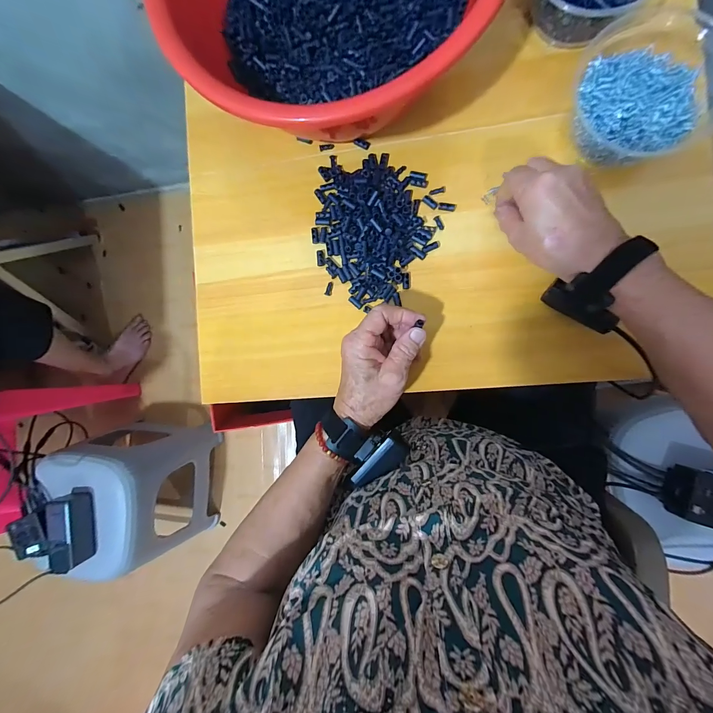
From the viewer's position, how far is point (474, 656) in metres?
0.185

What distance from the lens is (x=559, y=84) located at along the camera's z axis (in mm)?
357

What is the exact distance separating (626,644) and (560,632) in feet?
0.101

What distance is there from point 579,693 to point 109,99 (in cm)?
107.6

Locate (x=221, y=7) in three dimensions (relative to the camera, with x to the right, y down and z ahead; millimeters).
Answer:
(-153, -395, 366)

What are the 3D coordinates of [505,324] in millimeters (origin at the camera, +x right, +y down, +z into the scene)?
(167, -36, 363)

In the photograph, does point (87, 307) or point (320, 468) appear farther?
point (87, 307)

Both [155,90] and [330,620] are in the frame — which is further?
[155,90]

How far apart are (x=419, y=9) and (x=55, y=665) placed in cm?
241.9

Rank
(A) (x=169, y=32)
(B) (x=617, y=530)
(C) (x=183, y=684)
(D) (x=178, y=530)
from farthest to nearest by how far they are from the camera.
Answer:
(D) (x=178, y=530) → (B) (x=617, y=530) → (A) (x=169, y=32) → (C) (x=183, y=684)

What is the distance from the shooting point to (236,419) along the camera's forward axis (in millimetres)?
826

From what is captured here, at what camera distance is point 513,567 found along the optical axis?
0.218 meters

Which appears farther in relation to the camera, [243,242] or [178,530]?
[178,530]

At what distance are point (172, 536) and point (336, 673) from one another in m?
0.789

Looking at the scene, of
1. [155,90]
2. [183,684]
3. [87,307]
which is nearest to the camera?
[183,684]

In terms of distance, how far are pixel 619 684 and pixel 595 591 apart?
0.041 metres

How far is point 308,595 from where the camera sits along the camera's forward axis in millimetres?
232

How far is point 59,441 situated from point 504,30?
1.162 meters

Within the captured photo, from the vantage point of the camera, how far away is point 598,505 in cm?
39.7

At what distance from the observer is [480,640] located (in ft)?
0.629

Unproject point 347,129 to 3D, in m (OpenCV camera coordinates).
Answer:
(-0.010, -0.259, 0.370)

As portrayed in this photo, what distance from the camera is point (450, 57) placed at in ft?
0.915

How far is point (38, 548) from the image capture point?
648 millimetres
